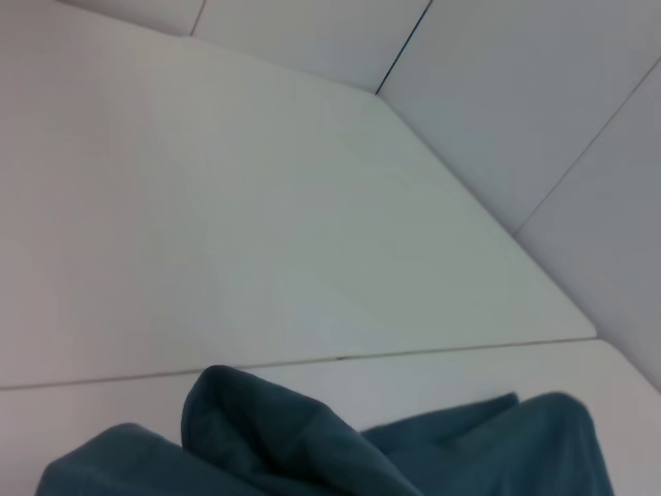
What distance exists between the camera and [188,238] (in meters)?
0.55

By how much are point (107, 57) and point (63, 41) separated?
4.9 centimetres

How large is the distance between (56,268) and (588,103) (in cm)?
74.6

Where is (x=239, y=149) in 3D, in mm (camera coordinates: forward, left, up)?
(728, 98, 119)

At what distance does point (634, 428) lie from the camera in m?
0.69

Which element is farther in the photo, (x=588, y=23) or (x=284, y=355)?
(x=588, y=23)

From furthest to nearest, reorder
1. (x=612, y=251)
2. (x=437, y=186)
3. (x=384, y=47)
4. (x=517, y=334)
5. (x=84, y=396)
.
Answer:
1. (x=384, y=47)
2. (x=437, y=186)
3. (x=612, y=251)
4. (x=517, y=334)
5. (x=84, y=396)

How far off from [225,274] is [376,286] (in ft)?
0.57

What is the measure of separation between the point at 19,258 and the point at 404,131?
781 millimetres

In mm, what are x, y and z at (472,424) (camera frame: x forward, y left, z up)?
(540, -127, -147)

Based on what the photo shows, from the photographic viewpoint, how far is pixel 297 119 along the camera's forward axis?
89.2 centimetres

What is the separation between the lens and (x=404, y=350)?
0.58 m

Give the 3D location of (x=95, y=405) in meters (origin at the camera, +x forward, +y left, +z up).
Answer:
(0.375, 0.135, -0.091)

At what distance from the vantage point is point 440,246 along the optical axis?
0.80 meters

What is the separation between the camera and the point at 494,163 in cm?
99.8

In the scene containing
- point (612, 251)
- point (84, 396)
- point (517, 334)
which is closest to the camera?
point (84, 396)

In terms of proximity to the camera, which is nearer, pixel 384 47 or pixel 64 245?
pixel 64 245

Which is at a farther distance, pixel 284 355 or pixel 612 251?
pixel 612 251

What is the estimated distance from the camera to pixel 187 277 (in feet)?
1.66

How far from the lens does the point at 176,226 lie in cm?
55.1

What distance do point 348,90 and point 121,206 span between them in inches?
26.30

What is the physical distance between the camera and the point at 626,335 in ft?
2.74

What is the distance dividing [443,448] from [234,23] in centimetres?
70.1
